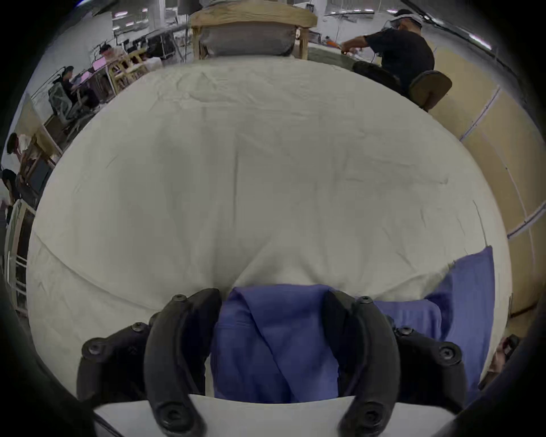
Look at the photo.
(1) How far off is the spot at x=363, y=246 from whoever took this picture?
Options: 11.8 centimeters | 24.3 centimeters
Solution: 11.8 centimeters
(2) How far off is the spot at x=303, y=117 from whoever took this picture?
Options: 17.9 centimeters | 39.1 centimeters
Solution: 17.9 centimeters
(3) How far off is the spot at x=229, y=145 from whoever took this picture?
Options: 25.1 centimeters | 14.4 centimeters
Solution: 14.4 centimeters
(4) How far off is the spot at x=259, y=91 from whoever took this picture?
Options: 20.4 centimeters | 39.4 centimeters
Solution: 20.4 centimeters
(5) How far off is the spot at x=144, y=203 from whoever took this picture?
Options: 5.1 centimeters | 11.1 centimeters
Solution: 11.1 centimeters
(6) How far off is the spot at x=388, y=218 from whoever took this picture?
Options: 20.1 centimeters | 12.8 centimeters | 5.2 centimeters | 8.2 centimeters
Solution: 12.8 centimeters
